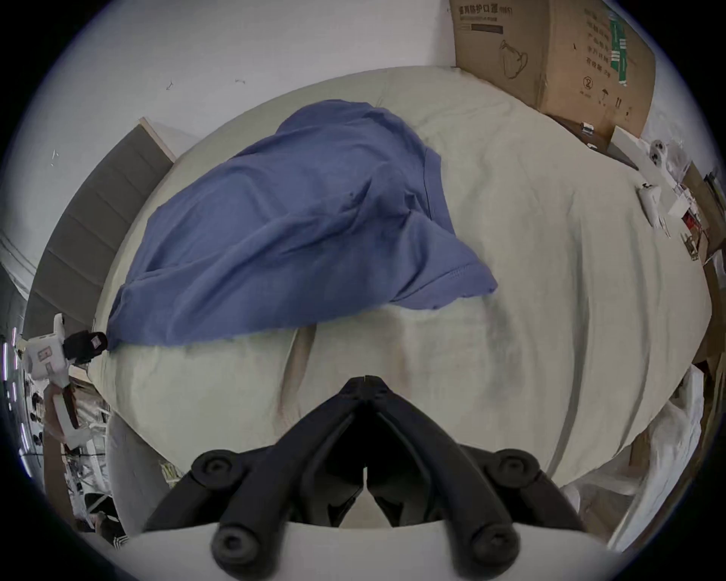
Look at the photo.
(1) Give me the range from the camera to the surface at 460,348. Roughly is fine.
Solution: Its depth is about 0.13 metres.
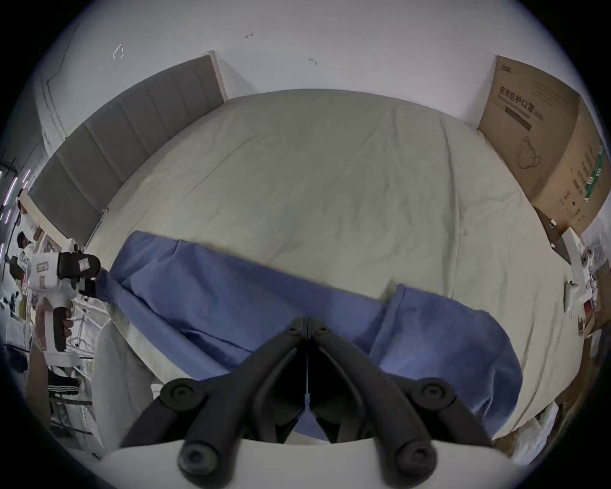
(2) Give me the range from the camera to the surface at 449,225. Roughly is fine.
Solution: Its depth is about 0.23 metres.
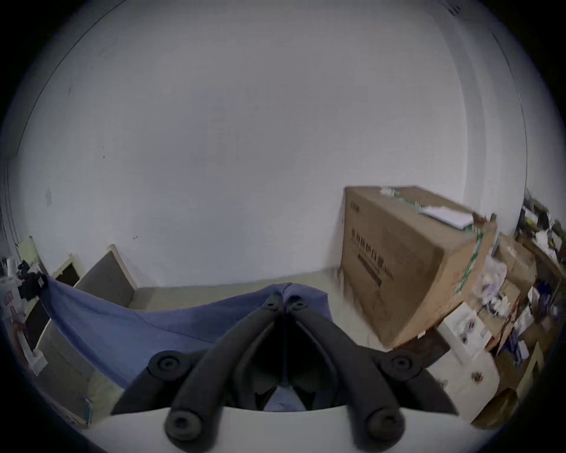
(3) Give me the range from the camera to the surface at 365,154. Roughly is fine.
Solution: Its depth is about 0.75 metres.
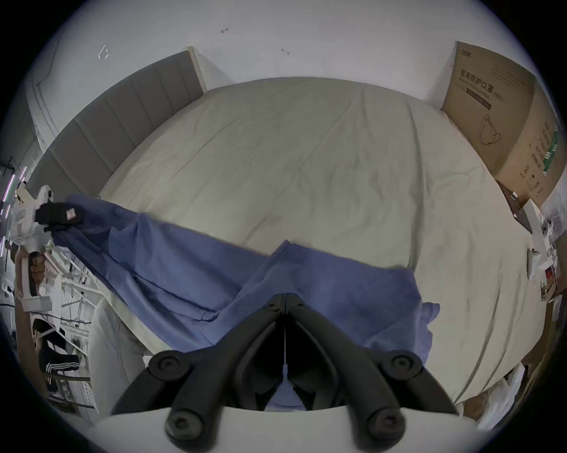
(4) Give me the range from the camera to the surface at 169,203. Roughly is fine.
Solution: Its depth is about 0.28 metres.
